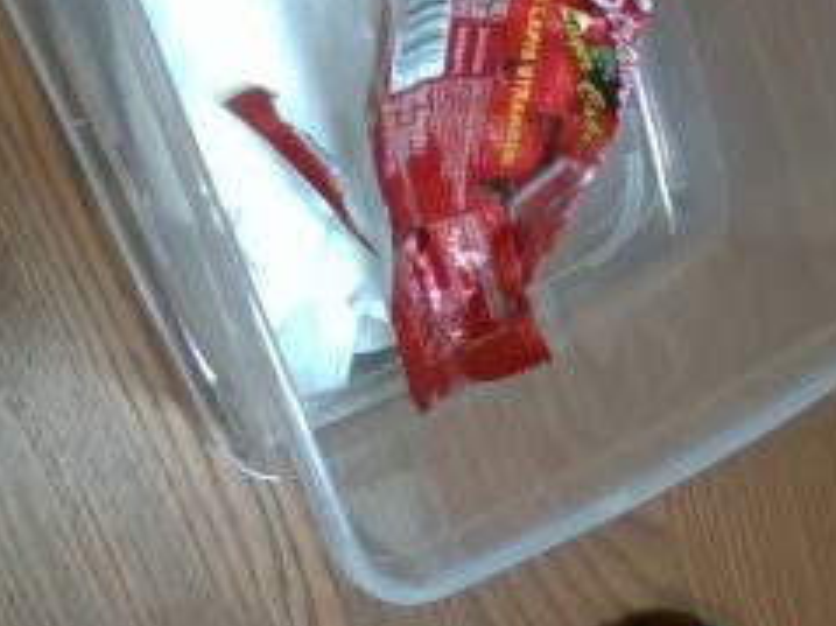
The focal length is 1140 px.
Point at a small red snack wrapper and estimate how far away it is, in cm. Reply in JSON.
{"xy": [519, 5], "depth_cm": 26.7}
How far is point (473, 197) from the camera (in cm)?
29.0
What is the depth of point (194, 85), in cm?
28.4
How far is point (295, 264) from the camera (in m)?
0.308
